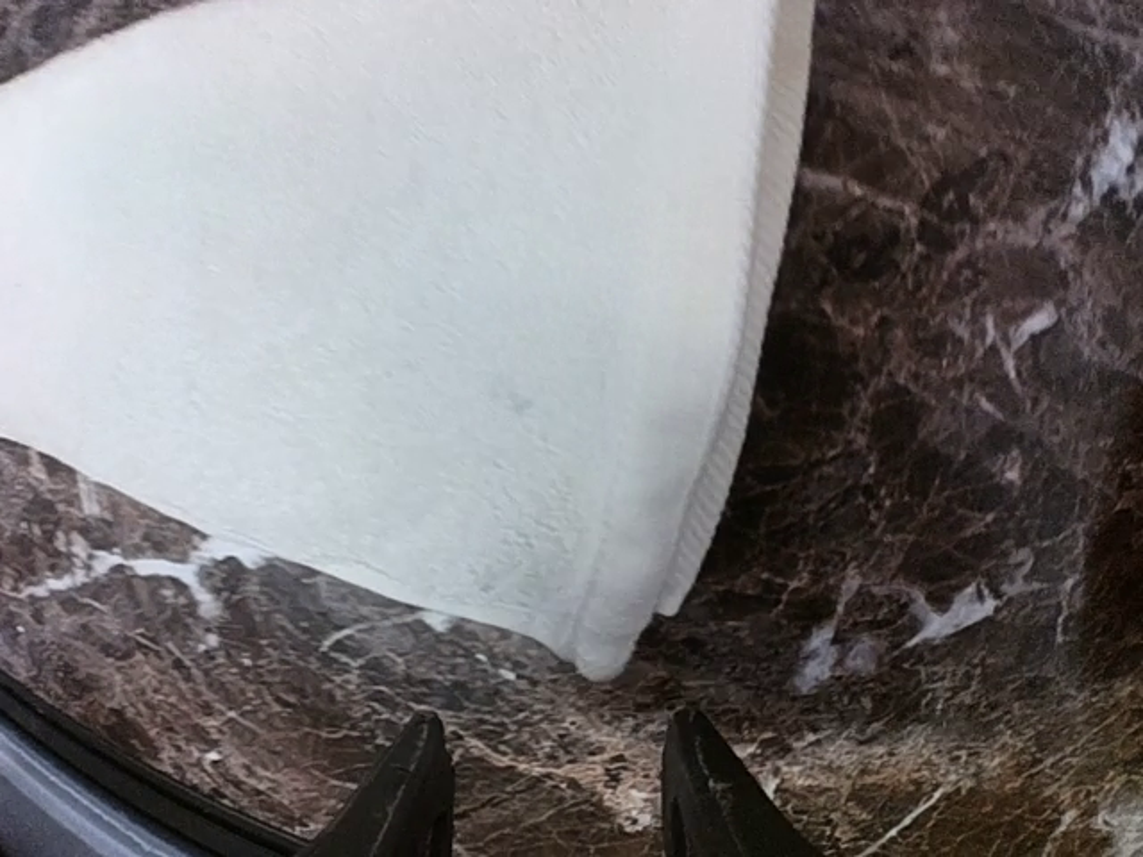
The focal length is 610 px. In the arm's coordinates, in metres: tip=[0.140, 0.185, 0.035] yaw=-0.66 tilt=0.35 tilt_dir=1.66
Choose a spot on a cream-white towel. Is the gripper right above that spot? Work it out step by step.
Cream-white towel: pixel (386, 290)
Going straight down, the gripper lands at: (587, 667)
Offset right in the image: about -0.038 m
Offset up in the image: about 0.073 m
Image right, in the arm's axes = (cos(yaw), sin(yaw)) = (cos(-0.66), sin(-0.66)) = (0.790, -0.613)
Image up, in the arm's axes = (-sin(yaw), cos(yaw)) = (0.613, 0.790)
Move = offset right * image right + offset up * image up = -0.038 * (0.790, -0.613) + 0.073 * (0.613, 0.790) = (0.015, 0.081) m
Goal = tip + move = (0.140, 0.185) + (0.015, 0.081) = (0.155, 0.266) m
Distance to move = sqrt(0.015^2 + 0.081^2) = 0.082 m
Lined up (within 0.02 m)? 0.082 >= 0.02, so no
